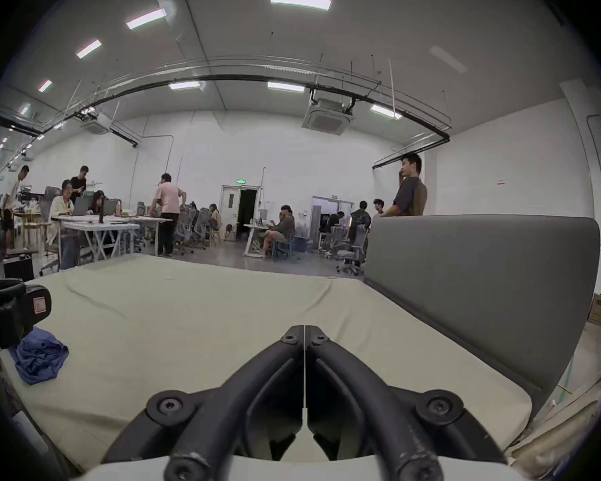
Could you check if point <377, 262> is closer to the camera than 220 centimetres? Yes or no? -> yes
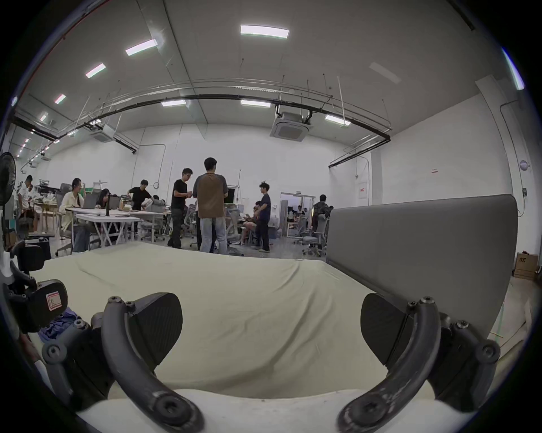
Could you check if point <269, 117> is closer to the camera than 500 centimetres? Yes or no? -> no
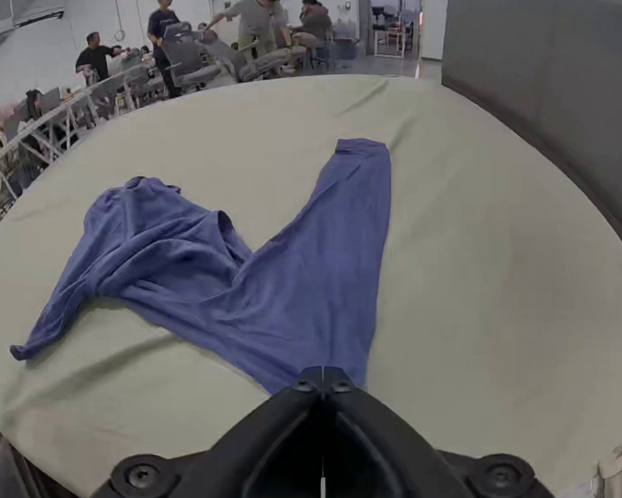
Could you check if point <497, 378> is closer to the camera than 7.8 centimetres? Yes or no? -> no
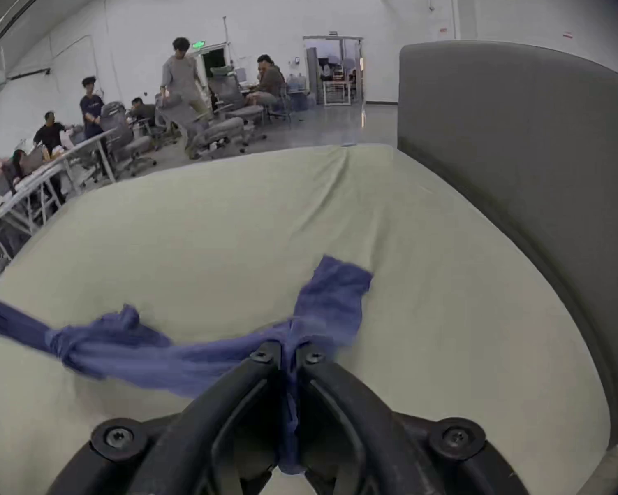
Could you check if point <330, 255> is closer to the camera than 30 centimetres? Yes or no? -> no
